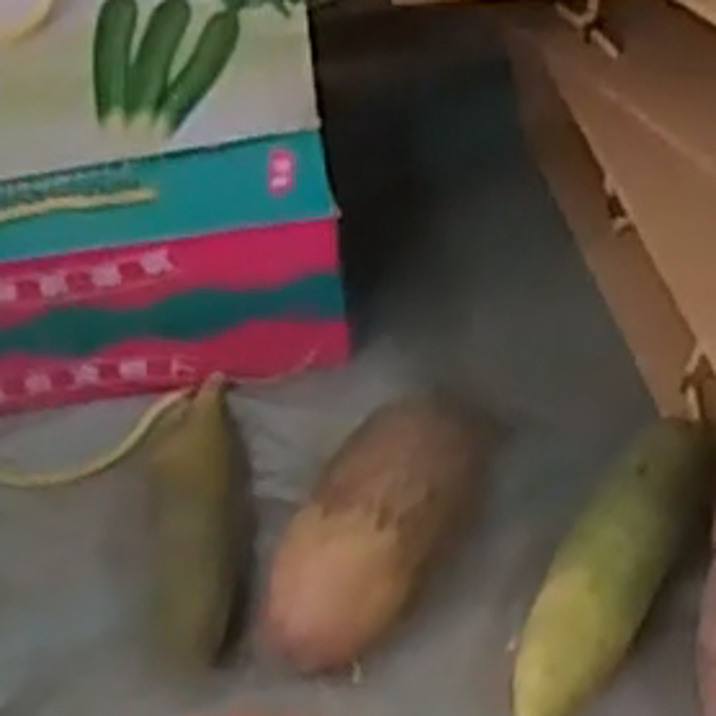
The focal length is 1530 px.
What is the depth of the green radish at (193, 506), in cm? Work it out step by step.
Opposite edges: (196, 387), (206, 669)
True size ≈ 16.6 cm
Apparent size = √((206 - 196)² + (669 - 387)²) = 282 px
Depth = focal length × true size / apparent size = 1530 × 16.6 / 282 = 90.1 cm
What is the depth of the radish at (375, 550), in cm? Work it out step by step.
Opposite edges: (458, 398), (280, 663)
True size ≈ 17.8 cm
Apparent size = √((458 - 280)² + (663 - 398)²) = 319 px
Depth = focal length × true size / apparent size = 1530 × 17.8 / 319 = 85.4 cm
